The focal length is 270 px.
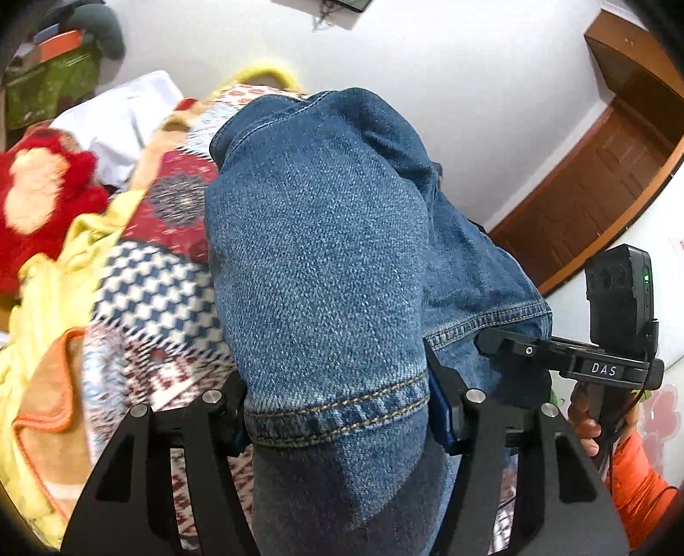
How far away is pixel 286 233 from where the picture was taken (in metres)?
0.09

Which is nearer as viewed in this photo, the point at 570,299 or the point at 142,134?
the point at 142,134

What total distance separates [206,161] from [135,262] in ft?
0.76

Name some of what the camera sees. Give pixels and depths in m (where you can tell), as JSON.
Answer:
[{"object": "red plush toy", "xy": [44, 196]}, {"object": "yellow blanket", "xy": [44, 296]}, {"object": "patchwork bedspread", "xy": [162, 300], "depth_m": 0.246}, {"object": "wooden door", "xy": [604, 183]}, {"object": "white pillow", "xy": [122, 122]}]

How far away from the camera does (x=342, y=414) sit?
2.85 inches

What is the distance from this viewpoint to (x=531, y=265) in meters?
1.74

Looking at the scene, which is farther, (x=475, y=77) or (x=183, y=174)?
(x=475, y=77)

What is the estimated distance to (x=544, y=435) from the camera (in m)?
0.05

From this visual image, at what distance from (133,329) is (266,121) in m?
0.24

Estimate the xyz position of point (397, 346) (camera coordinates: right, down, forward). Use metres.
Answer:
(0.018, 0.023, 0.085)

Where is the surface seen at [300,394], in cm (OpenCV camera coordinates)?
(-1.2, 3.5, 7.4)

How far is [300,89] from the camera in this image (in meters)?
1.13

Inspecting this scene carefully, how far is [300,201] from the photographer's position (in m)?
0.10

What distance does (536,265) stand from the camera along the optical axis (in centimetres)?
169.9

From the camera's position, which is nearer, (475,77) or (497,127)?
(475,77)

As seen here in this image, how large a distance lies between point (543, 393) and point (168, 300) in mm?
368

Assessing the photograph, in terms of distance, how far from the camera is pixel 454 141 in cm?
150.9

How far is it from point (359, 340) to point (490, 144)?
2.04m
